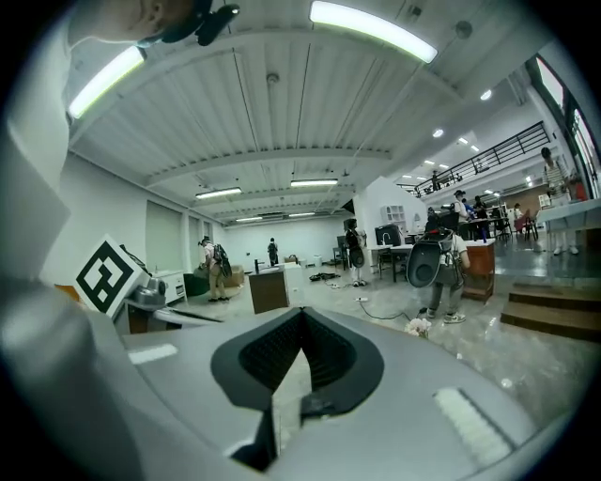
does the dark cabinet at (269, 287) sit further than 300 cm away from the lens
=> No
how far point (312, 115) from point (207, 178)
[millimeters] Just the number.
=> 2588
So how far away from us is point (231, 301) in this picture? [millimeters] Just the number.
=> 2794
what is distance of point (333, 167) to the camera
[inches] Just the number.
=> 123.5
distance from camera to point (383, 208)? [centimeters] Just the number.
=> 444.5
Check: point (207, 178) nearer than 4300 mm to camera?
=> Yes
